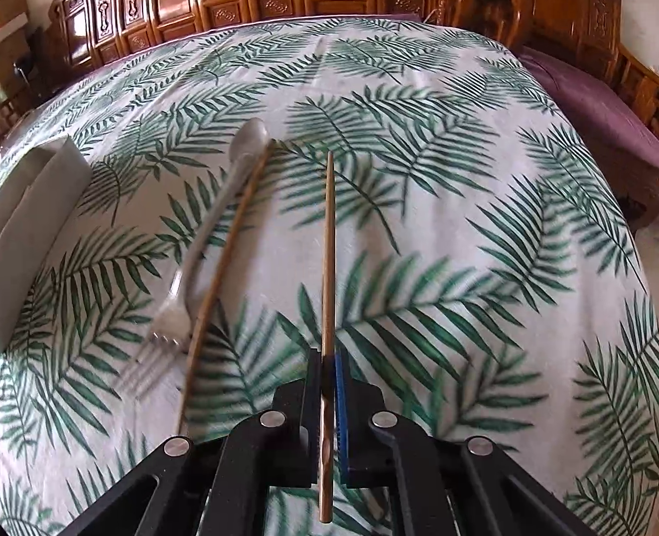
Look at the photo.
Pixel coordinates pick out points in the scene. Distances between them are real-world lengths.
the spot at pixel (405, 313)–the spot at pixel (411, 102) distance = 206 mm
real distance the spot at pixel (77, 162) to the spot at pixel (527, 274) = 368 mm
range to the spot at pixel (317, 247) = 166 mm
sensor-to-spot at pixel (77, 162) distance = 203 mm
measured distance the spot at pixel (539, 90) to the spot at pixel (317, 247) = 384 mm
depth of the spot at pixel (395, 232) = 169 mm
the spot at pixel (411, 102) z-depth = 246 mm
